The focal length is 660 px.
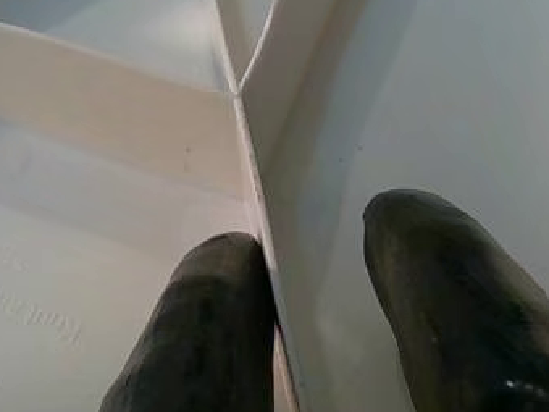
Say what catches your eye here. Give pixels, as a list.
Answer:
- thin white rib (218,25)

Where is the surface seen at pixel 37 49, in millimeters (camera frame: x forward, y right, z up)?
(112, -41, 27)

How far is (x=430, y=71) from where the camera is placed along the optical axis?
14.3 cm

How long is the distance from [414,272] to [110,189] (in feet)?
0.234

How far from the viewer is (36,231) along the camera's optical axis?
0.125 metres

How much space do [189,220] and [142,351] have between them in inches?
2.21

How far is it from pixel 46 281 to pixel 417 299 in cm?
7.1

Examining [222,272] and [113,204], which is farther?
[113,204]

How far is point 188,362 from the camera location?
0.066 metres

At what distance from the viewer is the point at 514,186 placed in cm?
12.8

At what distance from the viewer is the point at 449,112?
13.8cm

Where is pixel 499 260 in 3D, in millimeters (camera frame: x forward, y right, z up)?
(74, 25, -6)

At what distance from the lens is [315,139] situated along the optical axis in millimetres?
134

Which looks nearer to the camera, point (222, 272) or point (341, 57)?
point (222, 272)

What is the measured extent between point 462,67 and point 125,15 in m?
0.080

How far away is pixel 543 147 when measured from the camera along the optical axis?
0.126m

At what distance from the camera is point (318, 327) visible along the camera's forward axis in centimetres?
11.3
